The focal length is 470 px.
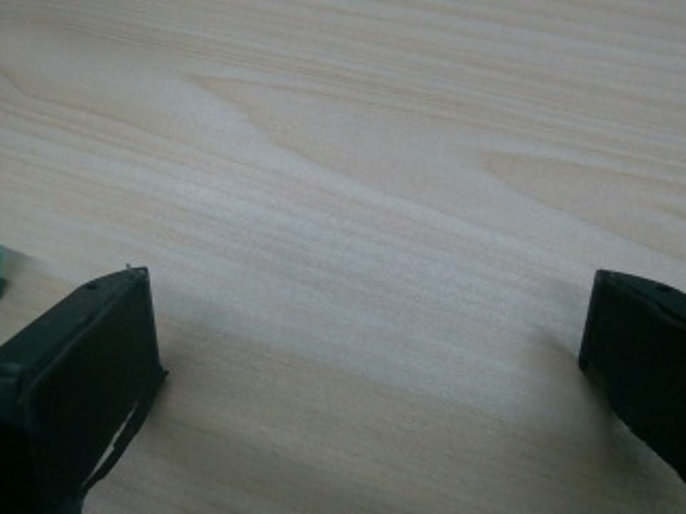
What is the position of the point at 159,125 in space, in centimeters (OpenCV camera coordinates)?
(-5.1, -3.7, 12.8)

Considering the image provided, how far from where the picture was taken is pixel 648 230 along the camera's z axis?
11.7 centimetres

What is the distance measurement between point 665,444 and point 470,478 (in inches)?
1.29

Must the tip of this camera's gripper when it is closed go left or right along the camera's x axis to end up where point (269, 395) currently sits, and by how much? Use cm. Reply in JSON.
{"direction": "left", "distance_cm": 2.0}

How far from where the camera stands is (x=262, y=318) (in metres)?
0.103

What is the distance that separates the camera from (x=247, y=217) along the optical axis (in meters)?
0.115

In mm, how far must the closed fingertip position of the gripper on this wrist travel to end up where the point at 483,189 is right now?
41

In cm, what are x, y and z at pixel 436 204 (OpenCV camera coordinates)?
(2.3, -1.3, 11.8)

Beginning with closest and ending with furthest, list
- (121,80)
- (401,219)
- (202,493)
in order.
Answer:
(202,493) < (401,219) < (121,80)

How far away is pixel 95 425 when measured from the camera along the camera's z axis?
0.065 meters

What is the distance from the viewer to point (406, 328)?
0.103m

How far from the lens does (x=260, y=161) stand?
0.123 meters

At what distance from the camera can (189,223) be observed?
4.47 inches

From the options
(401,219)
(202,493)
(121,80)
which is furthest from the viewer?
(121,80)

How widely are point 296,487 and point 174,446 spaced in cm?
2.5

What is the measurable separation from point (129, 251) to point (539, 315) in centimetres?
9.6

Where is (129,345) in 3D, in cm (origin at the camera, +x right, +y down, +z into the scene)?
(-3.4, 1.4, 7.3)

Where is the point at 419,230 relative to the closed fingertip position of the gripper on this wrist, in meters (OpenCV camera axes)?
(0.014, -0.015, 0.002)

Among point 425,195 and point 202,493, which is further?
point 425,195

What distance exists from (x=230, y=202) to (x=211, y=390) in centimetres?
4.7

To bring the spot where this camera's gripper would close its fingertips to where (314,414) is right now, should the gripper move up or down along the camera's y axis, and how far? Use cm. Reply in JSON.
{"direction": "down", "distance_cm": 2.3}

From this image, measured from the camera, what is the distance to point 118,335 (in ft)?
0.229

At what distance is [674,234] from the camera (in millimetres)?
116

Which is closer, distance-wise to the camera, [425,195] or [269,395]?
[269,395]

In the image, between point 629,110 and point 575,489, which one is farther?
point 629,110

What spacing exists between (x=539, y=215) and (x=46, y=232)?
122 millimetres
